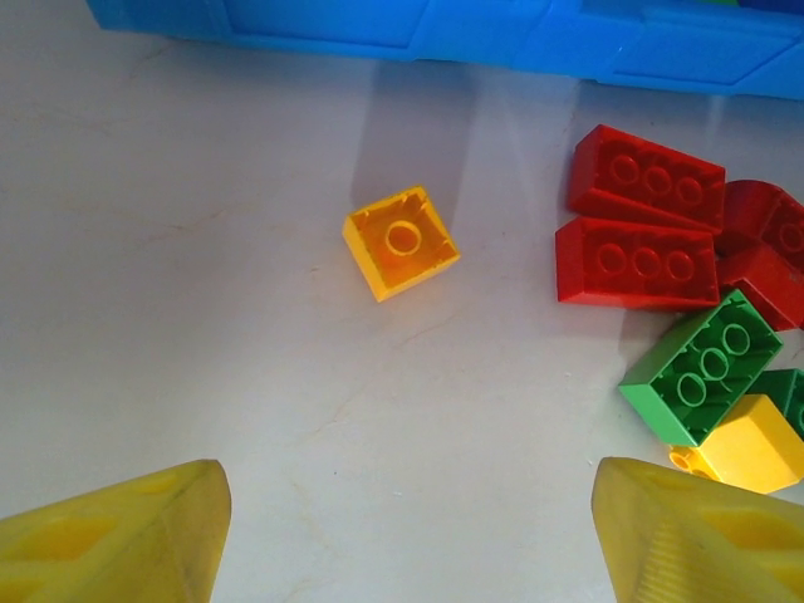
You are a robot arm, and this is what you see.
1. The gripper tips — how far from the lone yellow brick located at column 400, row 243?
10.1 centimetres
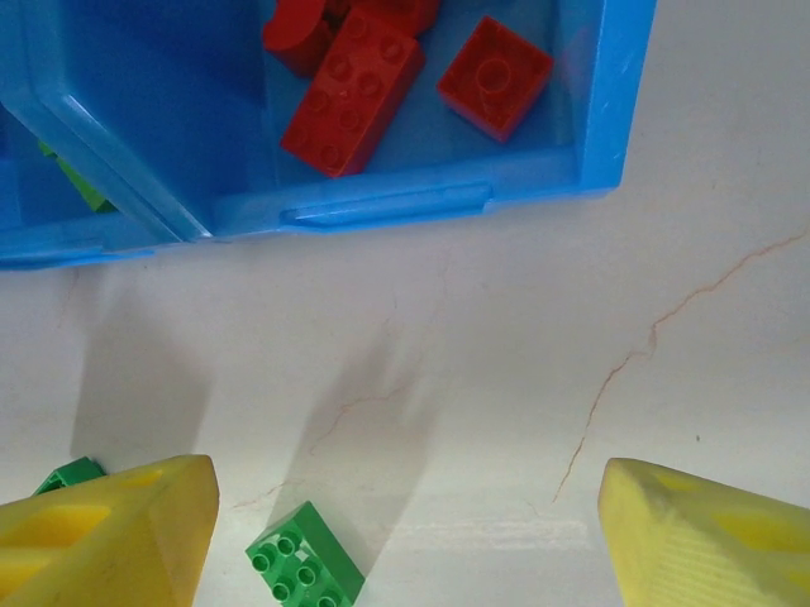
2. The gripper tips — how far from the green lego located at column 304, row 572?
16.4 centimetres
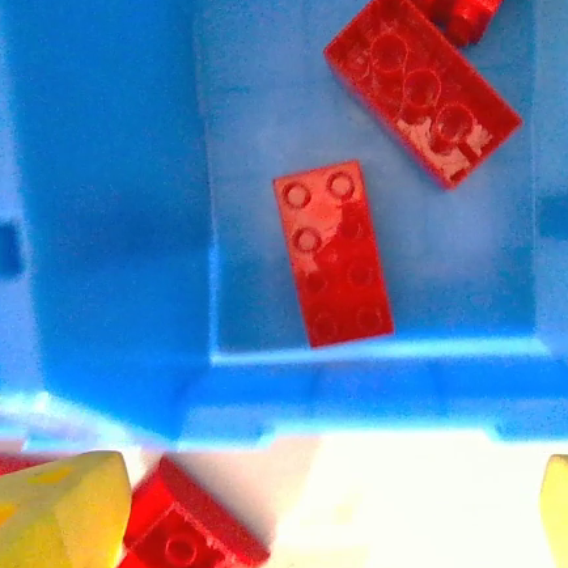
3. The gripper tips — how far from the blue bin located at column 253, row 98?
15.3 centimetres
